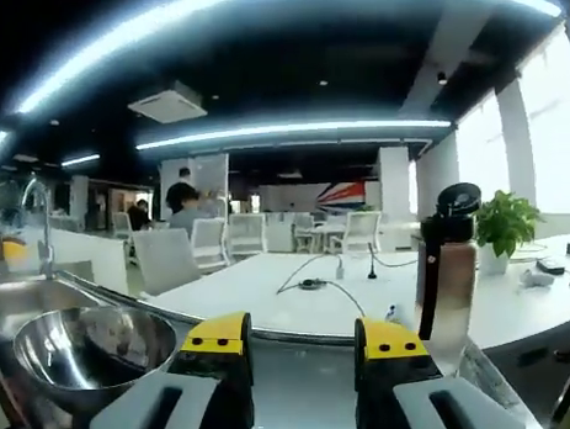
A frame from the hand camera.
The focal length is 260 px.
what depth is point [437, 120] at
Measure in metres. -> ~4.031 metres.
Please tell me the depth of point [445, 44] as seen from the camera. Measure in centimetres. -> ~207.0 centimetres.
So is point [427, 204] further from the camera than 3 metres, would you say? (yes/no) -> Yes.
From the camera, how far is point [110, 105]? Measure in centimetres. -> ~322.4 centimetres.
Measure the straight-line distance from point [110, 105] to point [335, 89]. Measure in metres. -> ~3.577 metres.
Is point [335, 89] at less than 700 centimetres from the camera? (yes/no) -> Yes.
